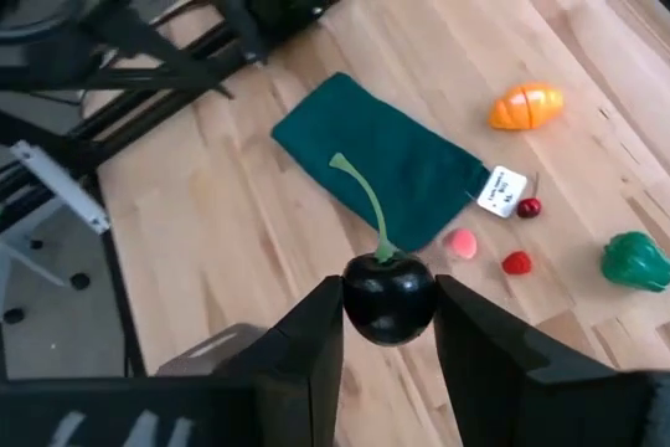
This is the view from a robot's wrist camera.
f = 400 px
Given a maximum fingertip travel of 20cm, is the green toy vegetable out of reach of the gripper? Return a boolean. true
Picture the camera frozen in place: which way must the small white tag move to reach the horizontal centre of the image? left
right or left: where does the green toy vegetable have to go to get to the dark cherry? left
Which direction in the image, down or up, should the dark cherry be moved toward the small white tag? up
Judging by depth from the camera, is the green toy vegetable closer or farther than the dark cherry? farther
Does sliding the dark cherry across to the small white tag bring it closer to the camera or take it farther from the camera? farther
